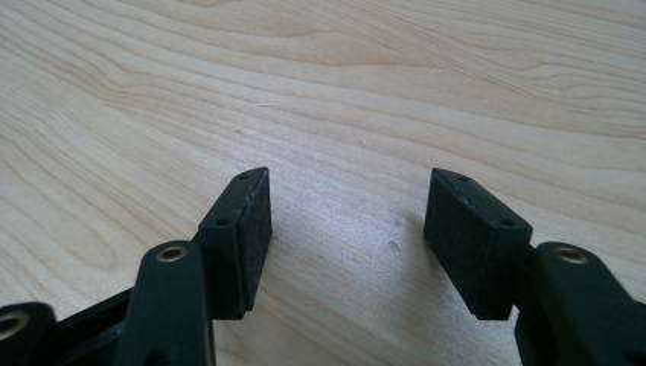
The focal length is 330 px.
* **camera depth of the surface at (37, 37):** 15.6 cm
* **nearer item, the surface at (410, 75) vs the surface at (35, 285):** the surface at (35, 285)
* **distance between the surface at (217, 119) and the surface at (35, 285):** 7.8 cm
